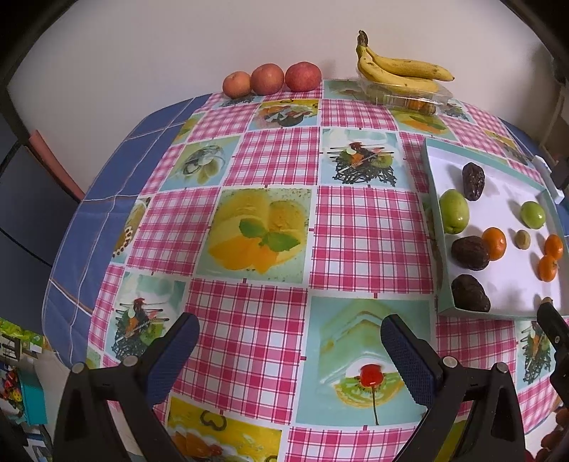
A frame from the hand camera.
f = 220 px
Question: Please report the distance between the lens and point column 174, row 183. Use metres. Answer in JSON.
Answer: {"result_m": 0.292}

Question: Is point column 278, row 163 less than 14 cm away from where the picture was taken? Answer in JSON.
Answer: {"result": false}

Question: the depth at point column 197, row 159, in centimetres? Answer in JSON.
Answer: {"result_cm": 31.0}

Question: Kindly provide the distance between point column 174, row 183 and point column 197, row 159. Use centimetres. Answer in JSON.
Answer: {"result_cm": 5.6}

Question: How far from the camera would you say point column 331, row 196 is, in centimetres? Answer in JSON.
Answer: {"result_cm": 23.6}

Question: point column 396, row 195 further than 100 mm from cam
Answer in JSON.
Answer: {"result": true}

